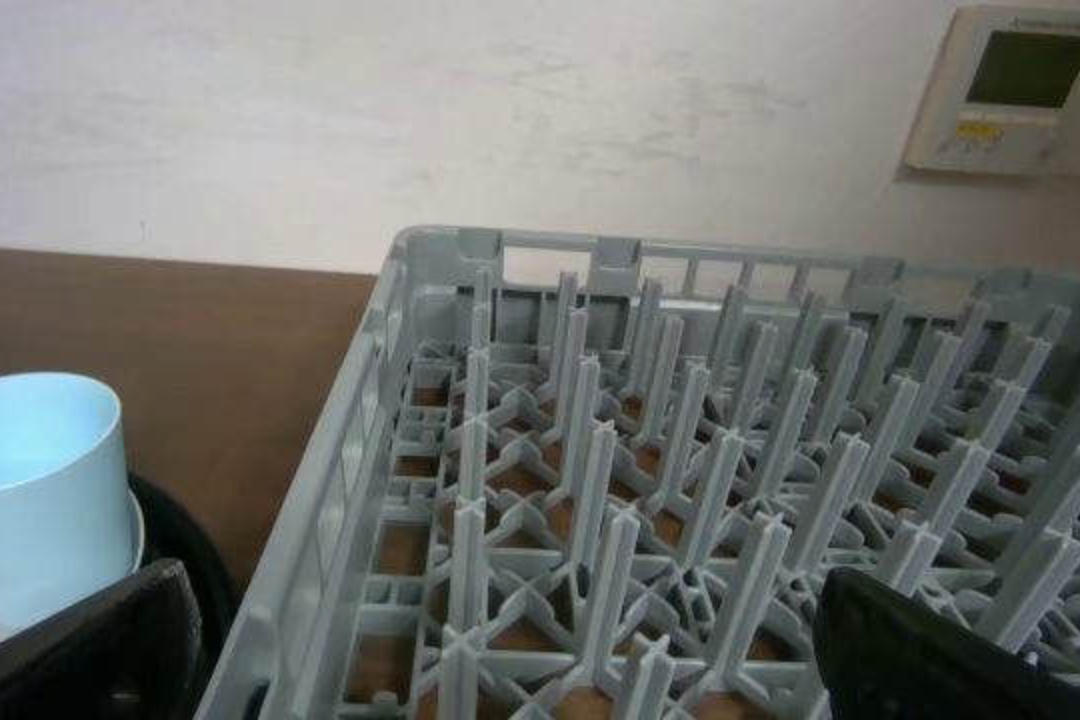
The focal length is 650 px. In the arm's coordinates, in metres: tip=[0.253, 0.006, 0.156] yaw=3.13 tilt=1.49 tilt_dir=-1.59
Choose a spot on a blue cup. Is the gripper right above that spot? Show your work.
Blue cup: pixel (11, 501)
Spot straight below the gripper: below the image
Error right in the image ~ -0.157 m
Error up in the image ~ 0.095 m
Image right, in the arm's axes = (cos(yaw), sin(yaw)) = (cos(3.13), sin(3.13)) = (-1.000, 0.012)
Image up, in the arm's axes = (-sin(yaw), cos(yaw)) = (-0.012, -1.000)
Move = error right * image right + error up * image up = -0.157 * (-1.000, 0.012) + 0.095 * (-0.012, -1.000) = (0.156, -0.097) m
New position = tip + move = (0.253, 0.006) + (0.156, -0.097) = (0.409, -0.091) m
Distance to move = sqrt(0.156**2 + (-0.097)**2) = 0.184 m
Lined up (within 0.02 m)? 0.184 >= 0.02, so no
